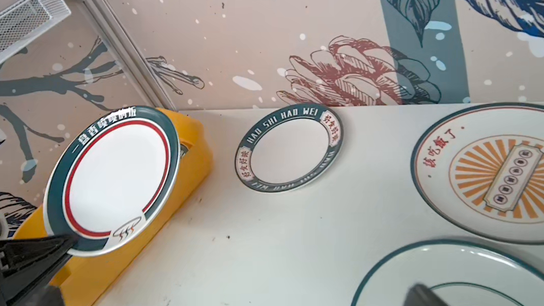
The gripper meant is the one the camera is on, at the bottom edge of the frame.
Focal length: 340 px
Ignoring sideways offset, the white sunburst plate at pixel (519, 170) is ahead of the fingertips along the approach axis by 0.230 m.
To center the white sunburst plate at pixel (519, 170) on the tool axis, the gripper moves 0.305 m right and 0.134 m down.
